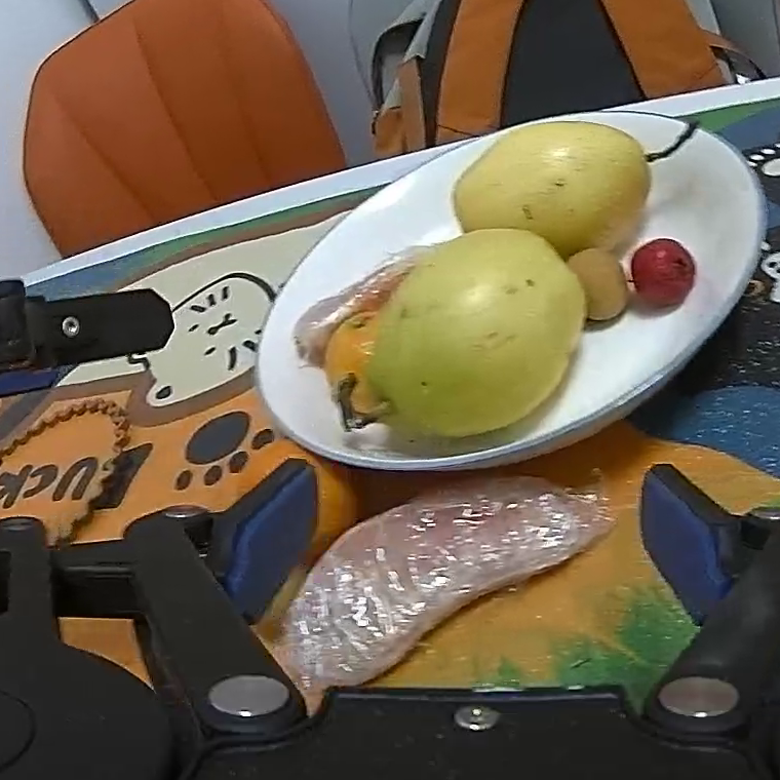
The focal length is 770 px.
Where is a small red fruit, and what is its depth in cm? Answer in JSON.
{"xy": [661, 269], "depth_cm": 26.8}
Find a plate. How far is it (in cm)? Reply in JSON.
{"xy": [707, 200], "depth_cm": 28.7}
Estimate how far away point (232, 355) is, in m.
0.389
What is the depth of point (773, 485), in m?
0.211
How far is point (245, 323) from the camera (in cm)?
40.9
